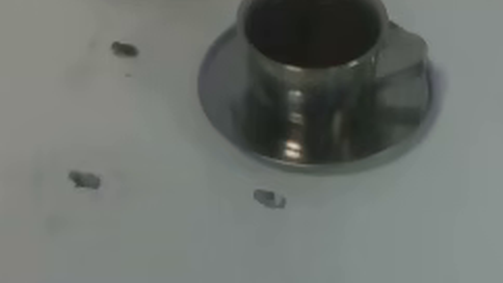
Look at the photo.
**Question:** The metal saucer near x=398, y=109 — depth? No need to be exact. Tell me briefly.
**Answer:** Looks like 50 centimeters.

